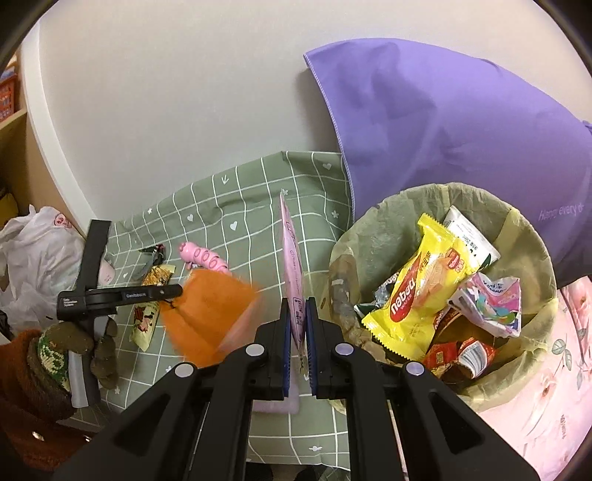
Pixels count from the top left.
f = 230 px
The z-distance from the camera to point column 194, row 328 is 245 millimetres.
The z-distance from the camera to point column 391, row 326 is 177 millimetres.
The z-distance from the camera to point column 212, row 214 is 390 millimetres.
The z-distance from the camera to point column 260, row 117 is 335 millimetres.
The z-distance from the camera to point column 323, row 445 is 181 millimetres.
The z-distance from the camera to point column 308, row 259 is 300 millimetres.
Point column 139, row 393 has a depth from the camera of 228 millimetres.
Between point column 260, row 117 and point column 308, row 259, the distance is 249 millimetres.
